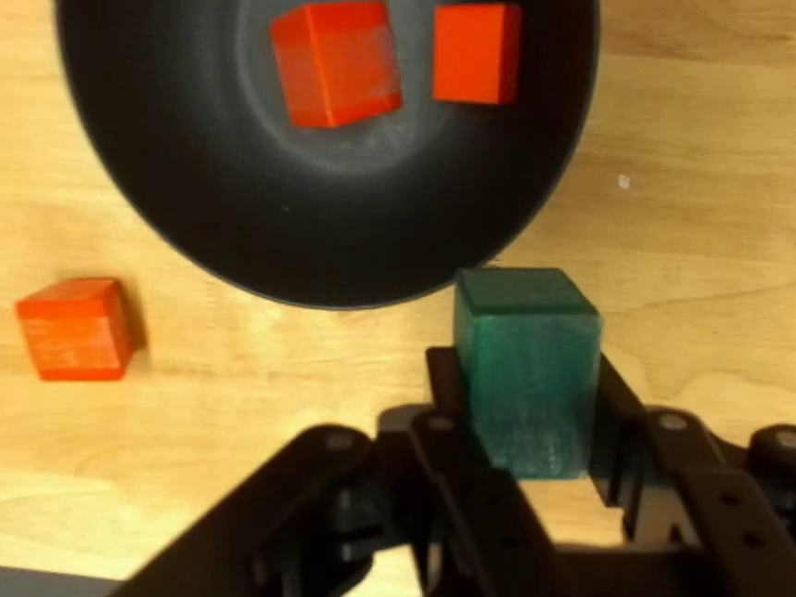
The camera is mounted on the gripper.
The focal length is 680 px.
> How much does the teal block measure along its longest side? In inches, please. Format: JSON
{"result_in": 2.0}
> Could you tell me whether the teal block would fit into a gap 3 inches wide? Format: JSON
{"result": true}
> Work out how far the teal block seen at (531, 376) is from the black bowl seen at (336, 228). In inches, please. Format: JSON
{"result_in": 6.3}
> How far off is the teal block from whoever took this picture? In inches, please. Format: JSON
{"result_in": 5.6}
